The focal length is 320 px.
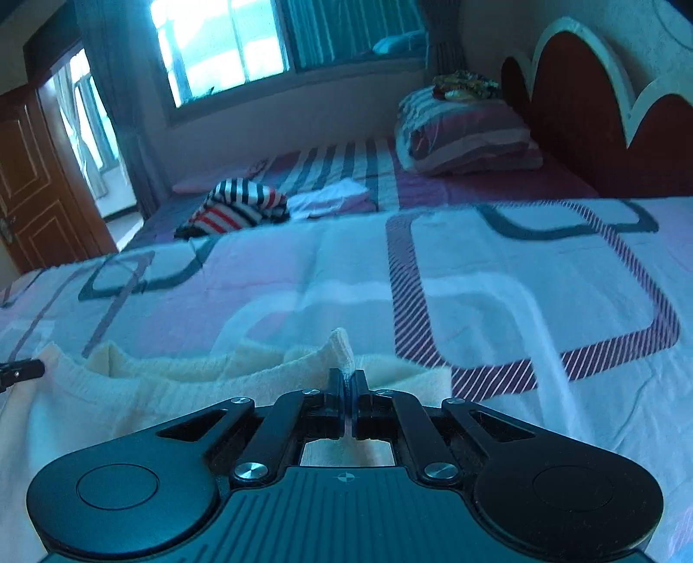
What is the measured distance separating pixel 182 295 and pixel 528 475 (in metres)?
0.33

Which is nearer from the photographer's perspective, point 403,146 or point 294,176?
point 403,146

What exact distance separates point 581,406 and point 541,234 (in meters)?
0.19

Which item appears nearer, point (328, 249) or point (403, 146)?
point (328, 249)

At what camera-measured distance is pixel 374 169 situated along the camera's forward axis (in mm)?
1222

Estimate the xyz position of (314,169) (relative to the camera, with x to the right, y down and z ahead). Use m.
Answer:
(-0.145, -0.586, 1.374)

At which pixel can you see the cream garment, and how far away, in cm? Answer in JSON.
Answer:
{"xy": [131, 390], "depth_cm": 17.2}

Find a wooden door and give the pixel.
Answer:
[38, 181]

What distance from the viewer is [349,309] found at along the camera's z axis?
0.806 ft

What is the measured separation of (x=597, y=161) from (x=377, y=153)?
95.3 centimetres

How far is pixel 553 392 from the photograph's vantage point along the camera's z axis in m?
0.16

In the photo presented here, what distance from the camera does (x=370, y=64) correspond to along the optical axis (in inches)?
54.91

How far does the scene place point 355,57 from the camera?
1451mm

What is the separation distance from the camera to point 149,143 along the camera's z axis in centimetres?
160.4

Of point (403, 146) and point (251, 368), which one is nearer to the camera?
point (251, 368)

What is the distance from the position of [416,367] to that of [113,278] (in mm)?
423

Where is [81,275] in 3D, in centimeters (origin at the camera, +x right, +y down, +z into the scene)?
(-45.5, -4.0, 41.6)

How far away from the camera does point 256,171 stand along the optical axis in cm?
150.9

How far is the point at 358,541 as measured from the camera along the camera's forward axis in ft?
0.13
